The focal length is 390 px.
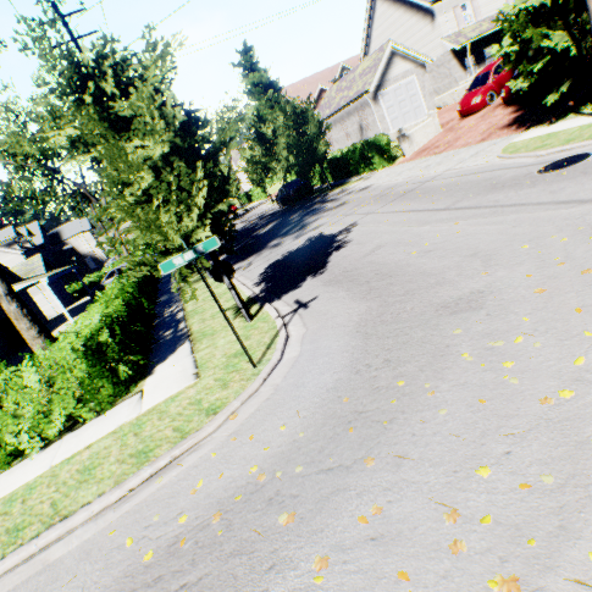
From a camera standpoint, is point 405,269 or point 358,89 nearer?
point 405,269

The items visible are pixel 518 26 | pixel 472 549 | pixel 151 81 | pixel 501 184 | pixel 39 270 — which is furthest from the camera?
pixel 39 270

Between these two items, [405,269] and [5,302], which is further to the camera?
[5,302]

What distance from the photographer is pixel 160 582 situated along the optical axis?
3.74 meters

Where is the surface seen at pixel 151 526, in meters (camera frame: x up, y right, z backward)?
(-2.63, -1.64, -4.51)

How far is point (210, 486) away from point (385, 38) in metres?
39.6

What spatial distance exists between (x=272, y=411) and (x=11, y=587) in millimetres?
3622

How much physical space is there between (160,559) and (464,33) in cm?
3610

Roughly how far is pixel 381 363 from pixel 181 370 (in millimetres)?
4755

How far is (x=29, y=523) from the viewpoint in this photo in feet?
18.3

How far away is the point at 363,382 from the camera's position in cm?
507

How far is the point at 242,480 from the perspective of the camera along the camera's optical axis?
4.46 metres

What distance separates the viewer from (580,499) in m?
2.67

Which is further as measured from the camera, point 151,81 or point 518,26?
point 518,26

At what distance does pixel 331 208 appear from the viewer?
19.8 meters

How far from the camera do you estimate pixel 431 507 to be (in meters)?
3.13

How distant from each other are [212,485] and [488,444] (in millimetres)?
3078

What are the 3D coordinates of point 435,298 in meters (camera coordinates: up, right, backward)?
(-0.04, 2.23, -6.22)

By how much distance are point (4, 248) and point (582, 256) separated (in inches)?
2392

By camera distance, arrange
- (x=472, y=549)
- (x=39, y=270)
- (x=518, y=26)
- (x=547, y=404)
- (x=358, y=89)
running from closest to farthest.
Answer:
(x=472, y=549) → (x=547, y=404) → (x=518, y=26) → (x=358, y=89) → (x=39, y=270)

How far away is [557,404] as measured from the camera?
3434 mm

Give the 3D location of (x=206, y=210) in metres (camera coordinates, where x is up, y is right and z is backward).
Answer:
(1.70, -1.76, -7.77)

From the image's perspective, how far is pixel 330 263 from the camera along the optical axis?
430 inches
